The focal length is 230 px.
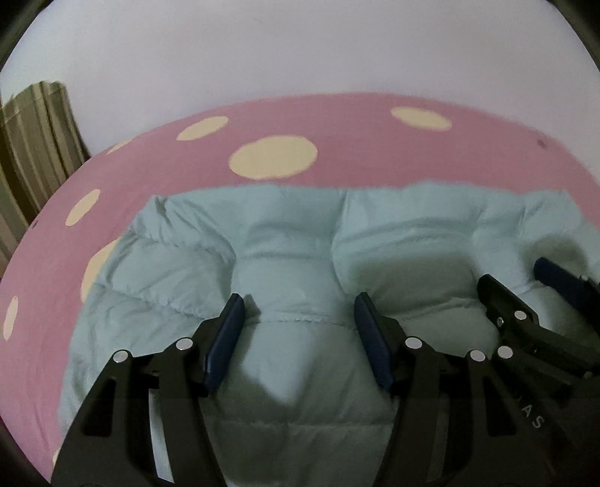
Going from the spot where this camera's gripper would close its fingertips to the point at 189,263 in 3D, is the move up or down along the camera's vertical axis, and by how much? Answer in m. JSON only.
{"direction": "up", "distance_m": 0.022}

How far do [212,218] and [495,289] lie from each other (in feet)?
0.567

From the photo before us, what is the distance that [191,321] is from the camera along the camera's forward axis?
0.349 feet

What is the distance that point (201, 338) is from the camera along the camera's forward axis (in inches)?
3.03

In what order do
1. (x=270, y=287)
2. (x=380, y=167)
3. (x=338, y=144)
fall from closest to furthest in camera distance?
1. (x=270, y=287)
2. (x=380, y=167)
3. (x=338, y=144)

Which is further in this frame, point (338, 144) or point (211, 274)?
point (338, 144)

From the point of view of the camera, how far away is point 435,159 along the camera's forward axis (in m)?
0.213

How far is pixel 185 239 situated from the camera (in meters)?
0.139

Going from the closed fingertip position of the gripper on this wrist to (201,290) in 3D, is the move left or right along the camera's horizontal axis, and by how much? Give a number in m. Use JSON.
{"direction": "left", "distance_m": 0.054}

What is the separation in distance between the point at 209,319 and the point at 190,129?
0.419 metres

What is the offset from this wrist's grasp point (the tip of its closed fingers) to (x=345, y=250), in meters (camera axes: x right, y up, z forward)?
(0.027, 0.031, 0.004)

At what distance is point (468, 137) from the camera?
252 mm

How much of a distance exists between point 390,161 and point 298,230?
0.143 meters

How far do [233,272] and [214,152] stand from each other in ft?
0.719

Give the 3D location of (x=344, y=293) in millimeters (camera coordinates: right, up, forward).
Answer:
(24, -27, 117)

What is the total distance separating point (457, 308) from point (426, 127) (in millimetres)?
289

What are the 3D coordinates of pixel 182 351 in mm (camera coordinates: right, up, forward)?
(-41, -38, 67)

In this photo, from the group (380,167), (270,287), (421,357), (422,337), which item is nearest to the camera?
(421,357)

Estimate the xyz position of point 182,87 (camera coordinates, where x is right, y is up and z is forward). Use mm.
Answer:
(-300, 401, 435)

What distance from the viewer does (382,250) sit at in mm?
129

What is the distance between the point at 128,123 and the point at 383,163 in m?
0.745

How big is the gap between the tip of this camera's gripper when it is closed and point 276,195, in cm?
6.8

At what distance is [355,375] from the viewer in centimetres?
7.9

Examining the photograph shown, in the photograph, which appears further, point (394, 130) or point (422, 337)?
point (394, 130)

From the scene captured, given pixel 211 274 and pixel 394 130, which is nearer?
pixel 211 274

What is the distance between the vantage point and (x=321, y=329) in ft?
0.315

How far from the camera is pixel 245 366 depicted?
0.271ft
